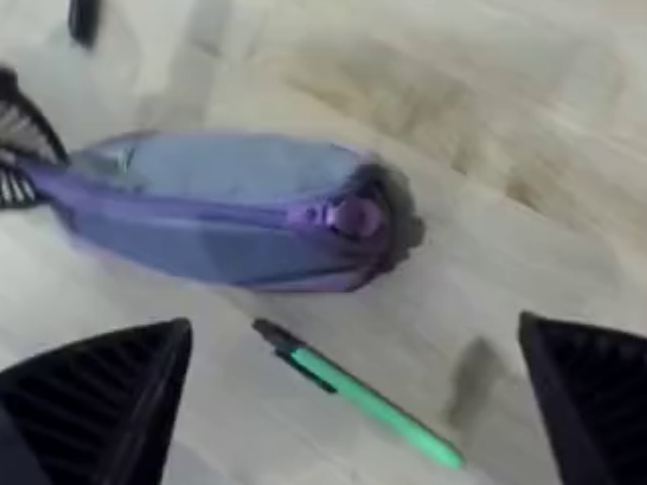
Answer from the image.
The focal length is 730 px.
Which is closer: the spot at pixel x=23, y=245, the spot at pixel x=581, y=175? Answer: the spot at pixel x=581, y=175
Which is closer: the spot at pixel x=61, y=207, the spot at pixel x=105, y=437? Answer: the spot at pixel x=105, y=437
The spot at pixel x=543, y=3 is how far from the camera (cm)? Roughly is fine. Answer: approx. 41 centimetres
